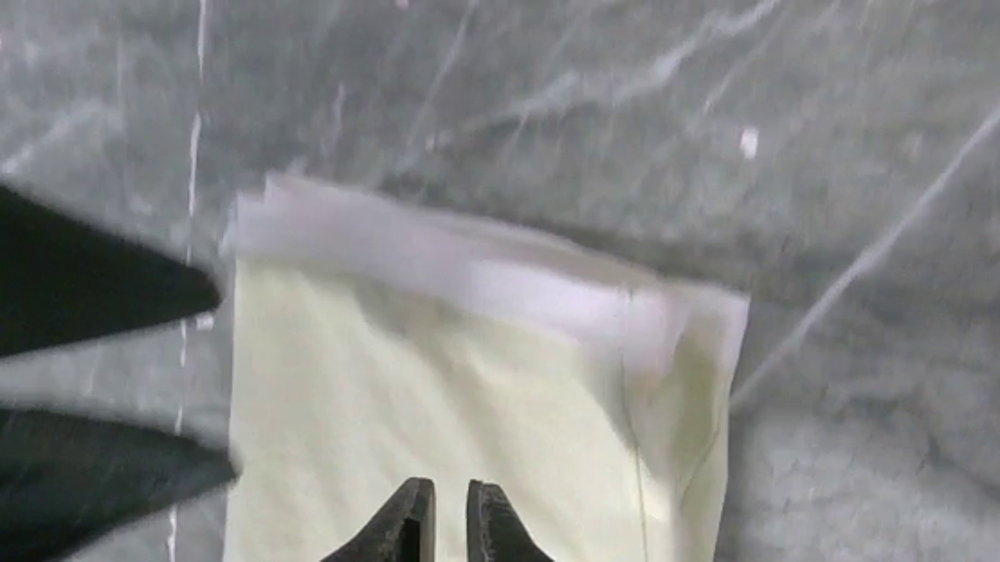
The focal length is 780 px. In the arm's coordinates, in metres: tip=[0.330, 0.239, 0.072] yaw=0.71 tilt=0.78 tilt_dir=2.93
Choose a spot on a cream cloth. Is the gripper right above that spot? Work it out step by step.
Cream cloth: pixel (460, 350)
Going straight down, the gripper lands at: (583, 417)
Error right in the image ≈ -0.037 m
Error up in the image ≈ 0.014 m
Image right, in the arm's axes = (cos(yaw), sin(yaw)) = (cos(0.71), sin(0.71)) = (0.758, 0.652)
Image up, in the arm's axes = (-sin(yaw), cos(yaw)) = (-0.652, 0.758)
Move = error right × image right + error up × image up = -0.037 × (0.758, 0.652) + 0.014 × (-0.652, 0.758) = (-0.037, -0.014) m
New position = tip + move = (0.330, 0.239) + (-0.037, -0.014) = (0.293, 0.225) m
Distance to move = √((-0.037)² + (-0.014)²) = 0.040 m
Lined up (within 0.02 m)? 0.040 ≥ 0.02, so no
